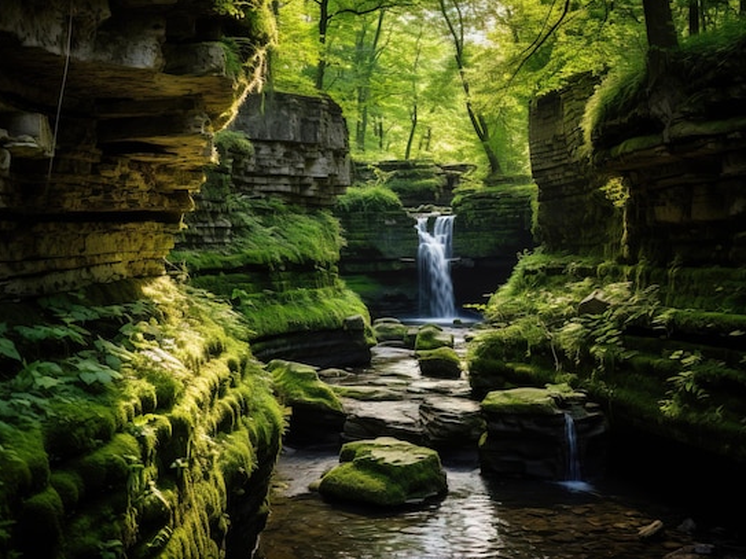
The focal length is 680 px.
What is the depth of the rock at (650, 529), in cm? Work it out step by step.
Edges: (638, 536), (663, 523)
Real size ≈ 34.5 cm
Size in pixels = sqrt((663 - 638)^2 + (536 - 523)^2) = 28 px
Distance from the camera = focal length * real size / size in pixels = 680 * 34.5 / 28 = 837.9 cm
